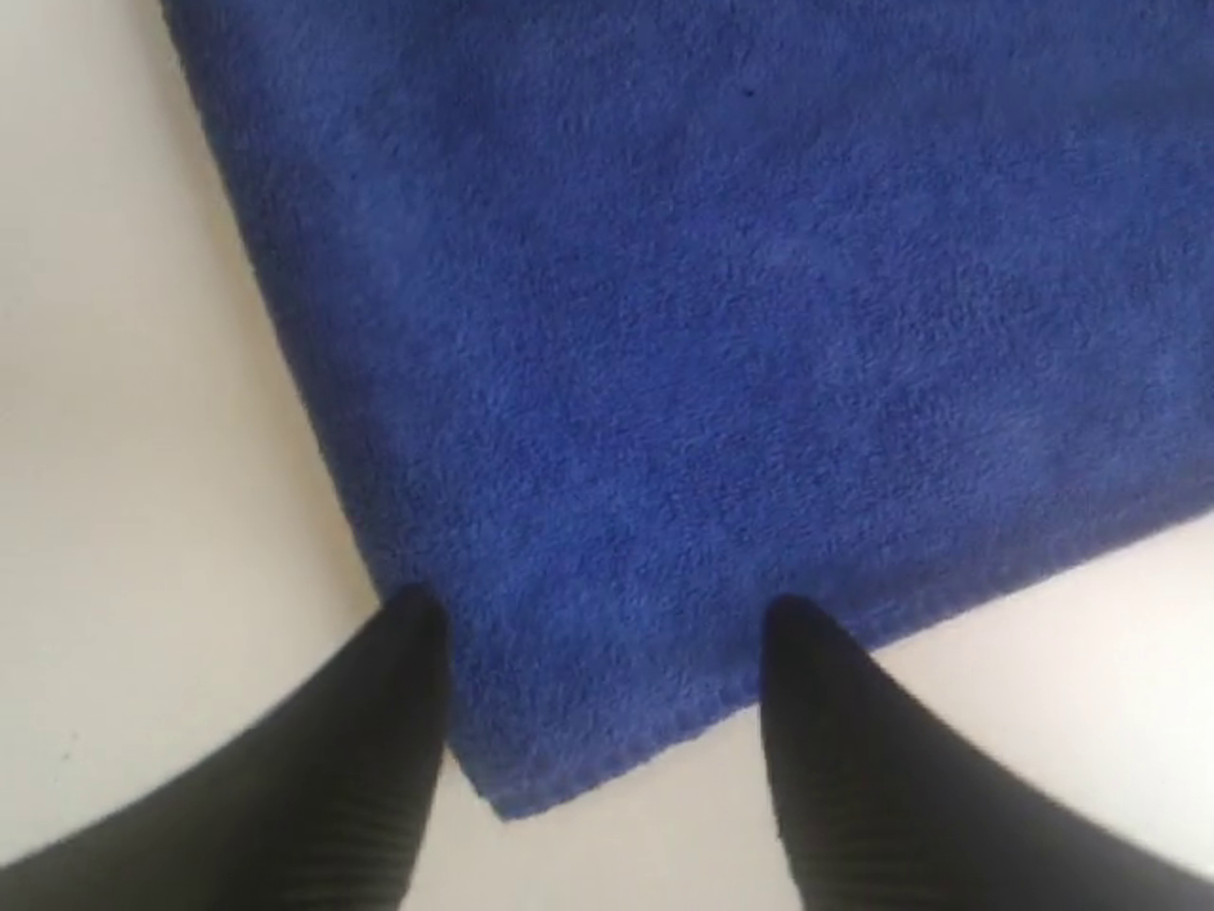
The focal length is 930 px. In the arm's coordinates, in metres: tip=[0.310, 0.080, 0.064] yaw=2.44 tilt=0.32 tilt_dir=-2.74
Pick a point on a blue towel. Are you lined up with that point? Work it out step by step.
Blue towel: pixel (685, 312)
Spot straight below the gripper: (554, 567)
Offset right in the picture ≈ 0.025 m
Offset up in the picture ≈ 0.048 m
Picture right, in the arm's axes = (cos(yaw), sin(yaw)) = (cos(2.44), sin(2.44)) = (-0.764, 0.645)
Picture up, in the arm's axes = (-sin(yaw), cos(yaw)) = (-0.645, -0.764)
Move = offset right · picture right + offset up · picture up = 0.025 · (-0.764, 0.645) + 0.048 · (-0.645, -0.764) = (-0.050, -0.021) m
Goal = tip + move = (0.310, 0.080) + (-0.050, -0.021) = (0.260, 0.059) m
Length of the move = √((-0.050)² + (-0.021)²) = 0.054 m
Lined up (within 0.02 m)? 0.054 ≥ 0.02, so no
